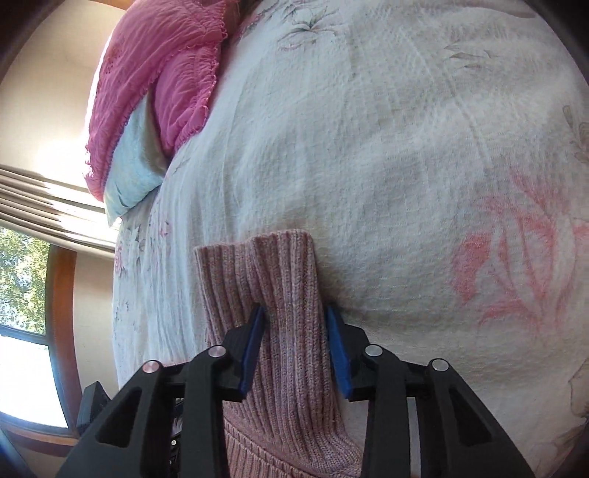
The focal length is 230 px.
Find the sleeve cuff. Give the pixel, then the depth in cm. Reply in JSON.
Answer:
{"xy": [284, 279], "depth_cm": 10.8}

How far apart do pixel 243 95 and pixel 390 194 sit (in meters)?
0.184

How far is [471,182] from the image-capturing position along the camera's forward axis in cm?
7.3

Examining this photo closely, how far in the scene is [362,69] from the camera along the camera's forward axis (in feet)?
0.382

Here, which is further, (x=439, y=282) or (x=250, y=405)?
(x=250, y=405)

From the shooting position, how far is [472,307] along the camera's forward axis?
0.220ft

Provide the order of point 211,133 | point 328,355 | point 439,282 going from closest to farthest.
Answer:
point 439,282 < point 328,355 < point 211,133

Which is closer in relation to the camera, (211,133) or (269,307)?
(269,307)

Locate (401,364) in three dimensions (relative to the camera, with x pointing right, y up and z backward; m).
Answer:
(0.036, -0.039, -0.063)

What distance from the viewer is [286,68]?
15.8cm

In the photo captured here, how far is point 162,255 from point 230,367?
0.880 ft

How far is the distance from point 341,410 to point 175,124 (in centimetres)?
38.0

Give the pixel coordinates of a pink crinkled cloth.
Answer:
[162,74]

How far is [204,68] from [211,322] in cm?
34.9

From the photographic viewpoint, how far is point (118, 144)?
1.224 ft

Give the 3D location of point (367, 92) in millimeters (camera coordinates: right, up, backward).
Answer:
(46, 99, -111)

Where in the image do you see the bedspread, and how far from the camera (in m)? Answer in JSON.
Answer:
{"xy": [368, 147], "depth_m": 0.105}

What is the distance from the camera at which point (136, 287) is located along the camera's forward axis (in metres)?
0.405

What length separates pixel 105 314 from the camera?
93.0 cm

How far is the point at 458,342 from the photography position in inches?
2.69
